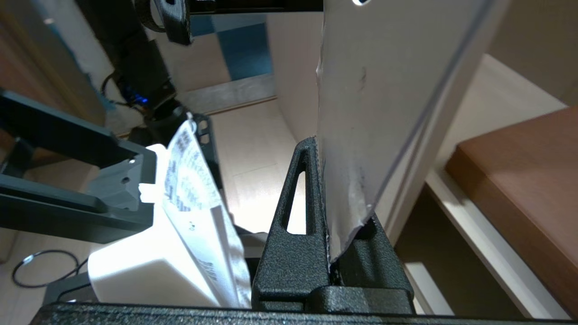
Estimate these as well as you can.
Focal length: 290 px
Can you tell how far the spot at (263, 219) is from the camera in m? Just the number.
1.13
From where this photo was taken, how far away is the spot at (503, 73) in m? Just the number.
0.79
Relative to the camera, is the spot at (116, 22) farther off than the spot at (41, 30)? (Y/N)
N
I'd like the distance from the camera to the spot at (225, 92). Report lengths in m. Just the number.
1.69
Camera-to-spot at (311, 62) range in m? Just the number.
0.83
